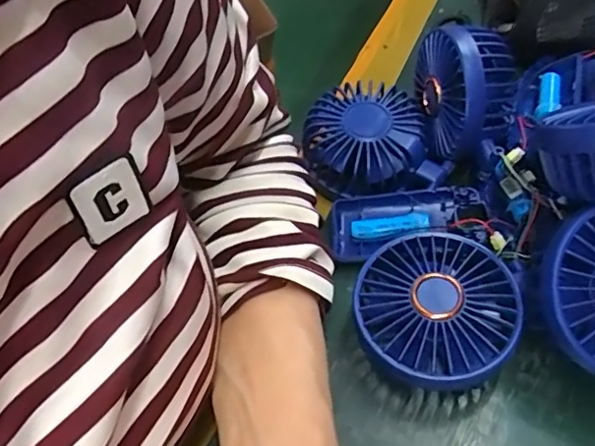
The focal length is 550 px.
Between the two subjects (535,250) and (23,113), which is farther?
(535,250)

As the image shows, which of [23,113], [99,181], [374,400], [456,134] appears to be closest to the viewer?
[23,113]

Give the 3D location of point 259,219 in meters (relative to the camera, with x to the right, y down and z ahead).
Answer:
(-0.020, -0.002, 0.286)

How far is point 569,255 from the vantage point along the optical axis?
24.6 centimetres

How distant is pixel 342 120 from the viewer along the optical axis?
36.6 cm

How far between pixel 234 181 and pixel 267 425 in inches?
5.21

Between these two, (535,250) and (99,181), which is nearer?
(99,181)

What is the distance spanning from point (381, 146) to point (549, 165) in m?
0.113

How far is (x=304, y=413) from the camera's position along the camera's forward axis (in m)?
0.221

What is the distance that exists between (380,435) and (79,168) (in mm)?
207

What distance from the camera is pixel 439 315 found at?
0.901 ft

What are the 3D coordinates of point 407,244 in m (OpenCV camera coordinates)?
(0.062, 0.012, 0.306)

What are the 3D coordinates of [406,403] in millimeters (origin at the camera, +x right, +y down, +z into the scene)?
(59, 97, 295)

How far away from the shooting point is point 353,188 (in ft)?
1.181

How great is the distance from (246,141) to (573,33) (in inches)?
10.77

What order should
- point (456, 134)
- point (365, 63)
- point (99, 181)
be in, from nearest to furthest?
point (99, 181)
point (456, 134)
point (365, 63)

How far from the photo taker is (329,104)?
0.371 metres

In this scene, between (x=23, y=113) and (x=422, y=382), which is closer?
(x=23, y=113)

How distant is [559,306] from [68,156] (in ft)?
0.689

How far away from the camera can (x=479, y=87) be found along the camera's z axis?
0.324m

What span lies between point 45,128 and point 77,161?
0.013m

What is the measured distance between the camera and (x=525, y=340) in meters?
0.306

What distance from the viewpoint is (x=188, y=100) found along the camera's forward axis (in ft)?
0.785
